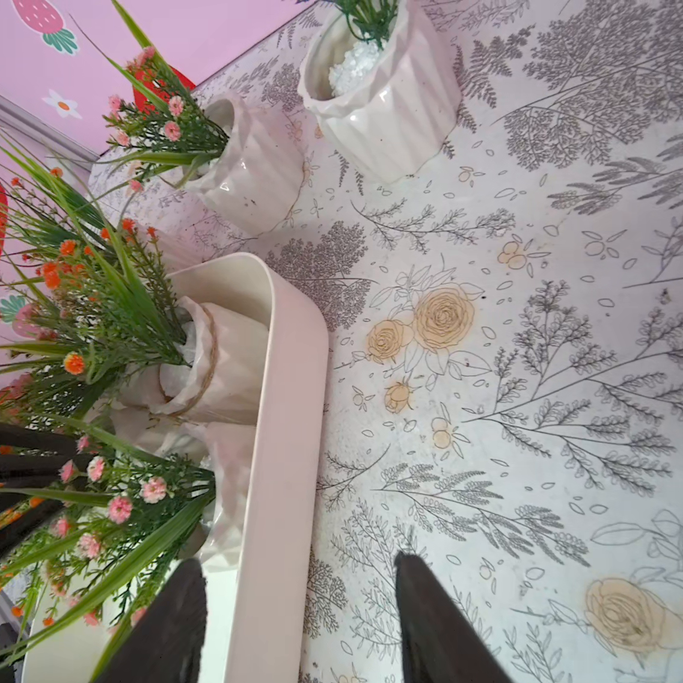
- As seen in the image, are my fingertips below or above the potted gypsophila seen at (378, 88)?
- below
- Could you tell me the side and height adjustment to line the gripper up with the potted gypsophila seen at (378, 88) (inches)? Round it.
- right 2 inches, up 4 inches
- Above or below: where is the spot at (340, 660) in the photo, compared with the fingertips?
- below
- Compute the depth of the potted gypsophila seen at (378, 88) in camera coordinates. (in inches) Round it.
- 10 inches
